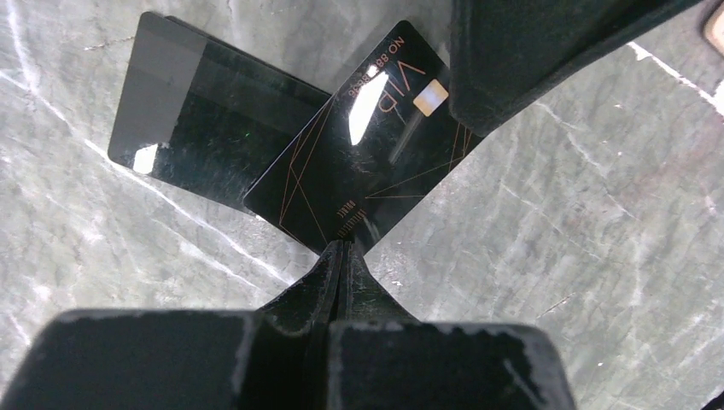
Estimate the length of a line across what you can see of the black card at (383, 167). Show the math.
Real size ~ 5.1 cm
Endpoints: (322, 109), (419, 200)
Size in the image = sqrt((419 - 322)**2 + (200 - 109)**2) = 133 px
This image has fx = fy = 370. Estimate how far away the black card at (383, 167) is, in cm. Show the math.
Depth = focal length * real size / size in the image = 370 * 5.1 / 133 = 14.2 cm
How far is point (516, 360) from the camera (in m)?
0.03
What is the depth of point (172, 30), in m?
0.12
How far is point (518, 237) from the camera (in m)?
0.16
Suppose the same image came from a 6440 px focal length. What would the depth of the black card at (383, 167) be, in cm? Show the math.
Depth = focal length * real size / size in the image = 6440 * 5.1 / 133 = 246.9 cm
